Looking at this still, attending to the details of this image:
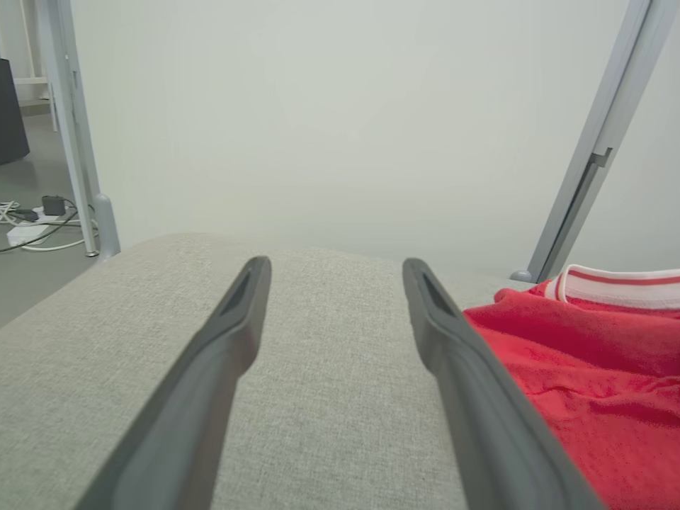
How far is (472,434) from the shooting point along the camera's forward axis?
6.1cm

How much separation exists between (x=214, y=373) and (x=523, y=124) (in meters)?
0.658

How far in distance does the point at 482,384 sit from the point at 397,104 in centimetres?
61.4

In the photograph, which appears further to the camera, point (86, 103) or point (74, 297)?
point (86, 103)

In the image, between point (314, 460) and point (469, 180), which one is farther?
point (469, 180)

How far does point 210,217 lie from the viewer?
0.781 m

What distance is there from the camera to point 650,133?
21.34 inches

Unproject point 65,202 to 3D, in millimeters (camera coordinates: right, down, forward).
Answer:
(-1002, -190, 1259)

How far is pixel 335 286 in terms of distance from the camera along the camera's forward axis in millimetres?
357

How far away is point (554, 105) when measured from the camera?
55.4 centimetres

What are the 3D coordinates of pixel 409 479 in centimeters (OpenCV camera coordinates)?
(3.9, 12.4, 19.0)

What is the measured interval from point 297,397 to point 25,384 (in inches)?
7.01

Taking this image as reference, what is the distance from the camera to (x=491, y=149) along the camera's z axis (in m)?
0.605

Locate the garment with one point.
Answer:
(603,396)

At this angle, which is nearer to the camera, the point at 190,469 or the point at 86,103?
the point at 190,469

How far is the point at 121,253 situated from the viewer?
1.366 feet

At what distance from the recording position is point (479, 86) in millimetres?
564

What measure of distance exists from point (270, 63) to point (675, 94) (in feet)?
2.204
